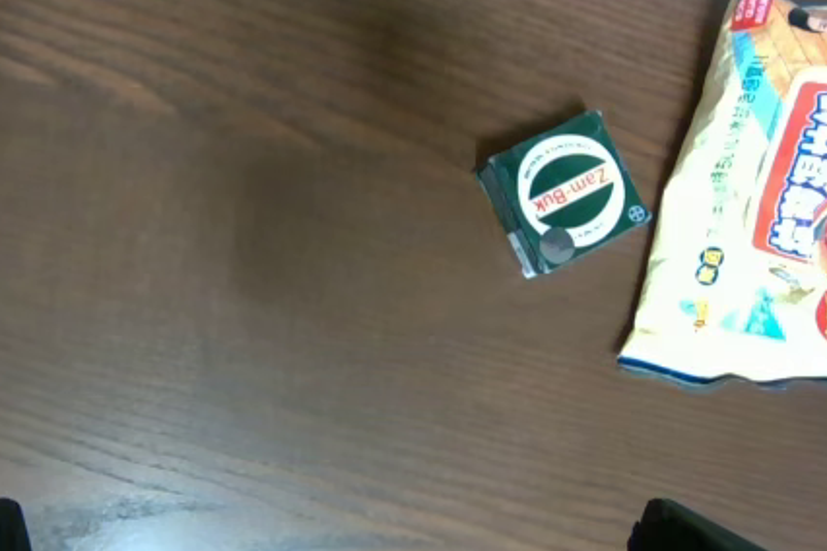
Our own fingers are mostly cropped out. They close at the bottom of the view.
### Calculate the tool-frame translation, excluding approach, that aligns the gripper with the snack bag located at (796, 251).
right: 0.224 m, down: 0.031 m

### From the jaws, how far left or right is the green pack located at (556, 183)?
right: 0.112 m

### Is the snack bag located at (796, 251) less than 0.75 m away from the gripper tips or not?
yes

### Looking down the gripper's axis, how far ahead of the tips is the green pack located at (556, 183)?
~0.231 m

